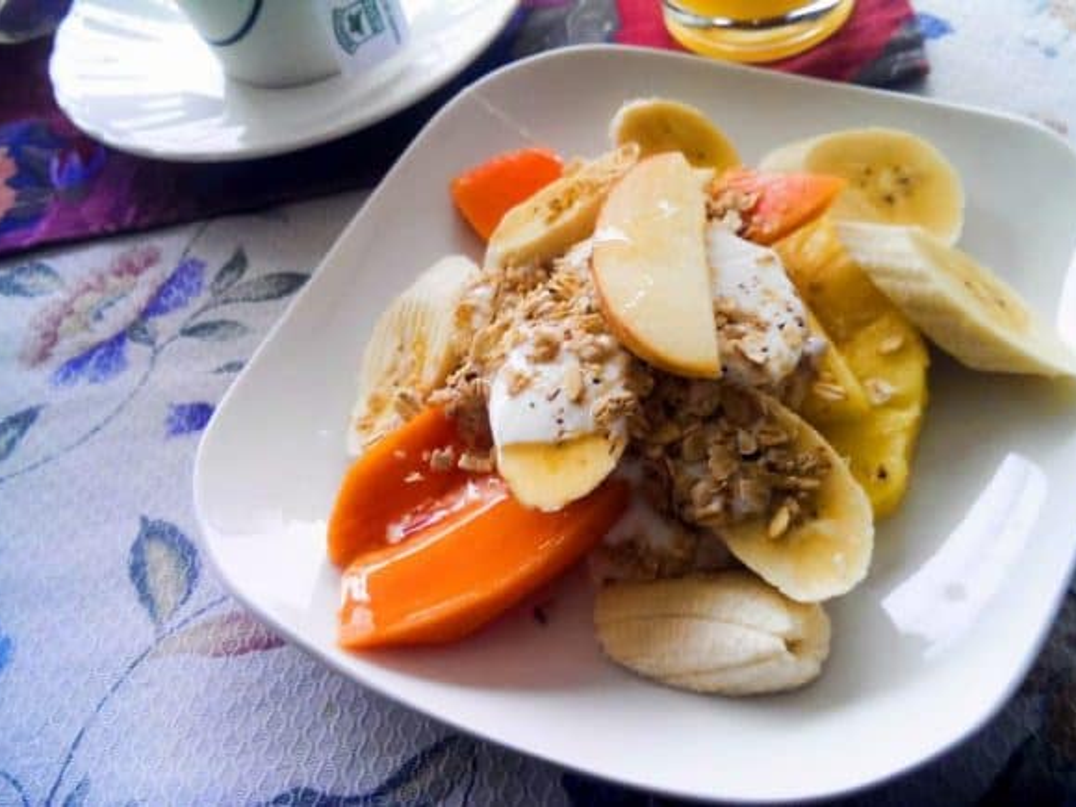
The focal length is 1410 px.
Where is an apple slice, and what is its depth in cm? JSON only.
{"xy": [657, 268], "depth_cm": 36.4}
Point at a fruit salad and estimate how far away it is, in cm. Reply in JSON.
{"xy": [663, 394], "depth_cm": 36.3}
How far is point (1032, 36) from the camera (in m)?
0.491
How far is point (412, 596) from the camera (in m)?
0.350
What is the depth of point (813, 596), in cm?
33.3
